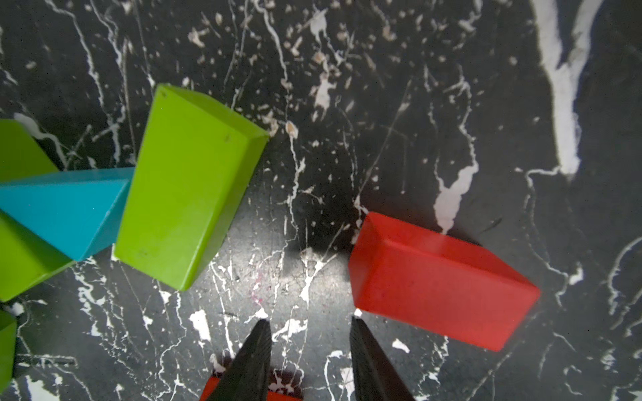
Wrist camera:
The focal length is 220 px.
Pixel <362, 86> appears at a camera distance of 8.8 centimetres.
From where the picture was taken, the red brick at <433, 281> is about 7.7 centimetres away.
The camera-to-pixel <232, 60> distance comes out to 8.8 centimetres.
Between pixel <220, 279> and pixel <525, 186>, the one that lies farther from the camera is pixel <220, 279>.
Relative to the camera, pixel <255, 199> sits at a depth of 10.4 centimetres.
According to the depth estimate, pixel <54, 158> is 10.4 centimetres from the camera.
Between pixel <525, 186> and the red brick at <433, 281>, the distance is 6.0 centimetres.
